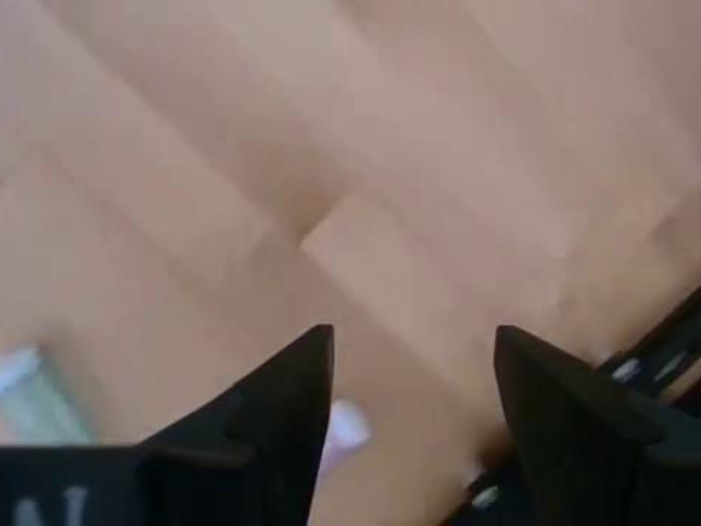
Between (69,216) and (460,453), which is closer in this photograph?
(69,216)

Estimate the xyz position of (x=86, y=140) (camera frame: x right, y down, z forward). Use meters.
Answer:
(-0.121, -0.056, 0.224)

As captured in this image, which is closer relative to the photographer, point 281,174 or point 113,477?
point 113,477

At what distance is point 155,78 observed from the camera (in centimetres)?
22.0

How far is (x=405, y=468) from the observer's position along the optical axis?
0.293 m

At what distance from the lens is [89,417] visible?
0.261 m

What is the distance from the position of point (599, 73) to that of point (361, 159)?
0.438 feet

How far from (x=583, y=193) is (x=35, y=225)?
28.1 centimetres

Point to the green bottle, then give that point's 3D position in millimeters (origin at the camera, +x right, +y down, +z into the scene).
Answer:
(35, 393), at (-152, 63, 236)

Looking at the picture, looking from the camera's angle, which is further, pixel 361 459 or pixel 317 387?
pixel 361 459

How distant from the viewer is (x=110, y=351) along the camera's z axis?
0.253 meters

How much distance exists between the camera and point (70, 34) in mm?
212

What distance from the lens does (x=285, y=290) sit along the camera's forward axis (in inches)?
9.98

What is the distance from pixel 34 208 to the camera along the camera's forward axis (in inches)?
9.05

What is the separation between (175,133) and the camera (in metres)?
0.227

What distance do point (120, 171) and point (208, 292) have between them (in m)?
0.071

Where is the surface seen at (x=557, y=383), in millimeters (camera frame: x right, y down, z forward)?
(35, 20, 77)

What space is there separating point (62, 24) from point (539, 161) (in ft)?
0.770
